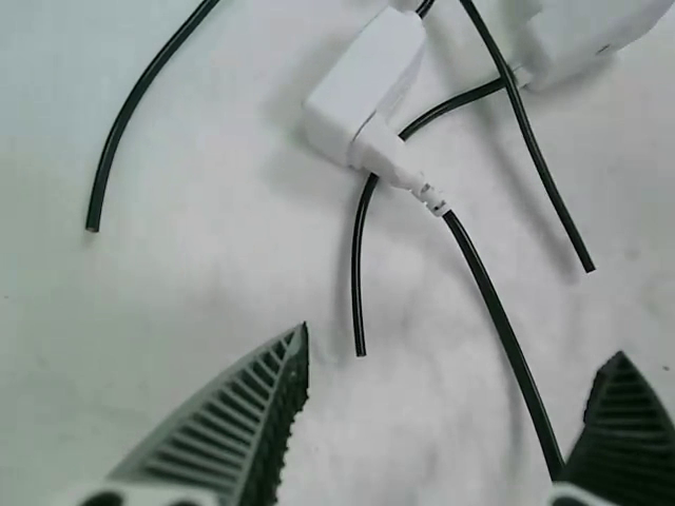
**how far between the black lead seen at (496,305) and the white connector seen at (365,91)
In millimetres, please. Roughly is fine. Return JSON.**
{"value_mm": 86}

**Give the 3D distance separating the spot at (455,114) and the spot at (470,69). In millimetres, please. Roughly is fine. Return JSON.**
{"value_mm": 22}

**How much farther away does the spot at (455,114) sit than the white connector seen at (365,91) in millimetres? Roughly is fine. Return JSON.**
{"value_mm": 40}

